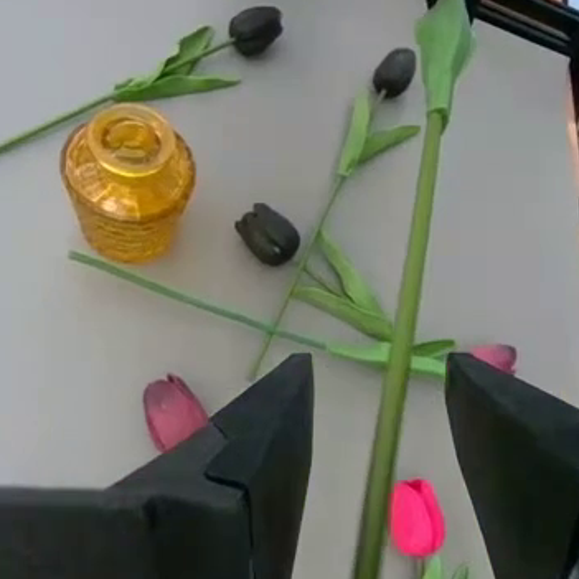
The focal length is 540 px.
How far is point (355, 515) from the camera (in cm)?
34.7
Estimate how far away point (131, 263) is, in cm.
35.0
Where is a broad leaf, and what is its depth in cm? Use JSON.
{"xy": [363, 109], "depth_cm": 45.7}
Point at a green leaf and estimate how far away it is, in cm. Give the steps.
Location: (444, 25)
Edges: (421, 60), (470, 54)
Span in the image = sqrt((470 - 421)^2 + (60 - 54)^2) = 49 px
Actual span: about 1.5 cm
Depth = focal length * actual span / span in the image = 540 * 1.5 / 49 = 16.5 cm
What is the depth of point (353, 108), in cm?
45.8
